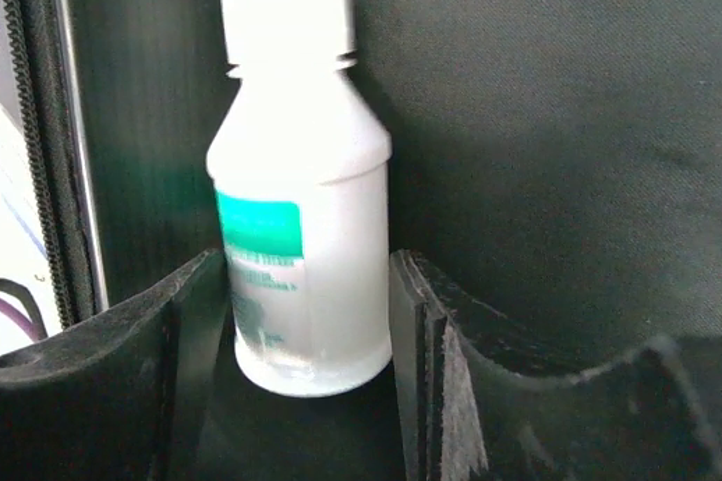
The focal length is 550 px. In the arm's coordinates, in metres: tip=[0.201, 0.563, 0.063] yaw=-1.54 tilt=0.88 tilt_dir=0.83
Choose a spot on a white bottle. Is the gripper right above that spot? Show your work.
White bottle: at (300, 151)
Going straight down, the gripper lands at: (307, 259)
Offset right in the image ≈ 0.013 m
Offset up in the image ≈ 0.035 m
Image right, in the arm's axes = (cos(yaw), sin(yaw)) = (cos(-1.54), sin(-1.54)) = (0.031, -1.000)
Image up, in the arm's axes = (-sin(yaw), cos(yaw)) = (1.000, 0.031)
Move = offset right × image right + offset up × image up = 0.013 × (0.031, -1.000) + 0.035 × (1.000, 0.031) = (0.035, -0.012) m
New position = tip + move = (0.201, 0.563) + (0.035, -0.012) = (0.236, 0.551) m
Distance to move = √(0.035² + (-0.012)²) = 0.037 m
Lined up (within 0.02 m)? 0.037 ≥ 0.02, so no
